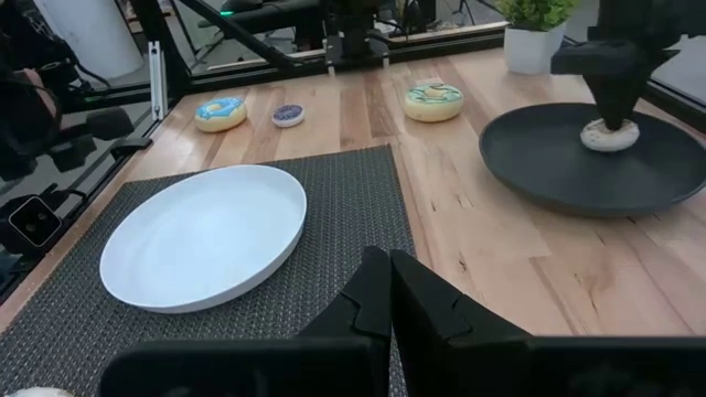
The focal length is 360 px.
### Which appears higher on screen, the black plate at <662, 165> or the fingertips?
The black plate at <662, 165> is higher in the 2D image.

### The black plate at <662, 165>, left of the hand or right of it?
My answer: right.

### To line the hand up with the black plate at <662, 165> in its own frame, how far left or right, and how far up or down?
The gripper should go 11.1 inches right and 1.3 inches down.

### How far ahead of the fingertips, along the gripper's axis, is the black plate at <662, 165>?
9.2 inches.

